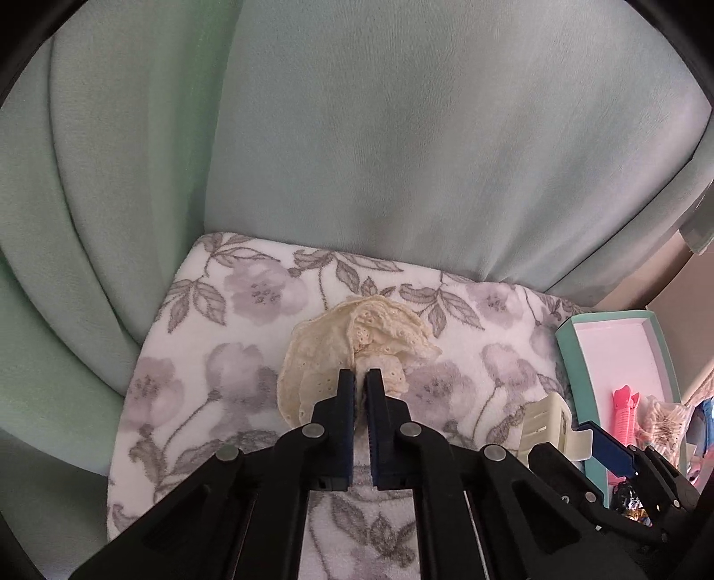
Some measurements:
closest to lens, point (407,414) or the floral blanket seen at (214,330):
Point (407,414).
closest to lens, point (305,227) or point (391,160):
Point (391,160).
closest to lens, point (336,449) or point (392,341):
Point (336,449).
spatial distance point (391,160) to the floral blanket seen at (214,330):
0.182 metres.
camera-to-point (390,356) distance:
0.144 metres.
camera-to-point (530,127) distance:
0.131 metres.
